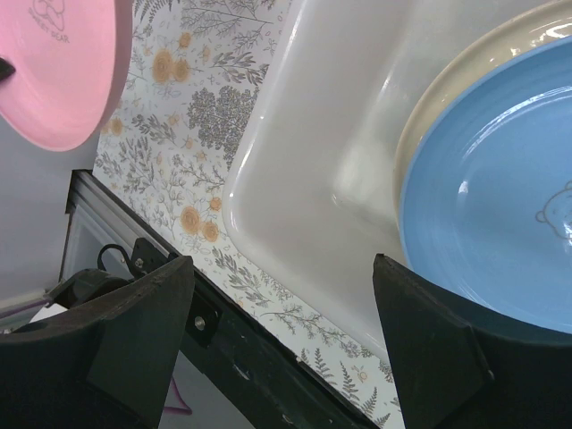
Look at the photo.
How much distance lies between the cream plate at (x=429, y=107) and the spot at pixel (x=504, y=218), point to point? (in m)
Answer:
It comes to 0.087 metres.
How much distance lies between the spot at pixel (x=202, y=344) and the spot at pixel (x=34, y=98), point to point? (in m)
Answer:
It comes to 0.367 metres.
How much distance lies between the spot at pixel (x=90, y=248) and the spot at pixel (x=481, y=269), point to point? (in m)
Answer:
It comes to 0.657 metres.
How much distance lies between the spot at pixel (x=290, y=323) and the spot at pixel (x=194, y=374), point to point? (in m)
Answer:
It comes to 0.210 metres.
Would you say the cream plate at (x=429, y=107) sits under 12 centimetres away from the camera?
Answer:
Nope.
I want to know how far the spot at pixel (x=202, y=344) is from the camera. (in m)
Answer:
Roughly 0.502 metres.
